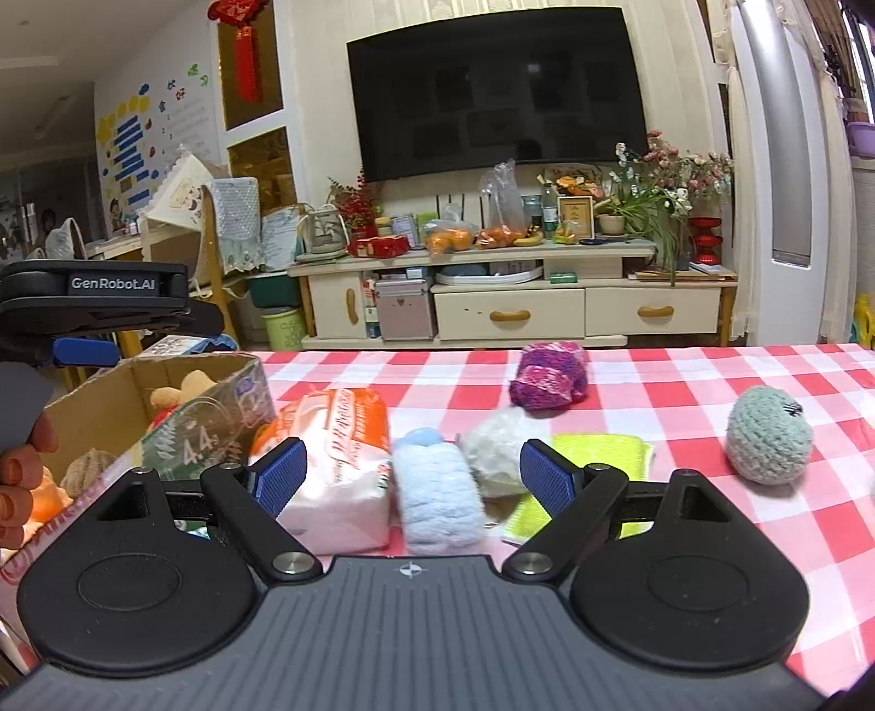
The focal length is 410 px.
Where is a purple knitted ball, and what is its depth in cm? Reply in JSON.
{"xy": [551, 373], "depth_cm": 35.9}
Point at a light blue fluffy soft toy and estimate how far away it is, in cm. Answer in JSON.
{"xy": [438, 500], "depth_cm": 22.1}
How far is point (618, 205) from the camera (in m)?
1.31
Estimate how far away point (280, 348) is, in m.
1.75
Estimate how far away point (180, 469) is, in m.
0.22
